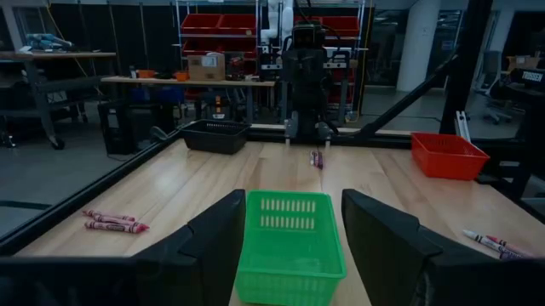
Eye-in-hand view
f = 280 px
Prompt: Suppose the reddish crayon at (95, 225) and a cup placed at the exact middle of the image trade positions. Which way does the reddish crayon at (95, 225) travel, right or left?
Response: right

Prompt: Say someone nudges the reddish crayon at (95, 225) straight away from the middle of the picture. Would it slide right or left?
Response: left

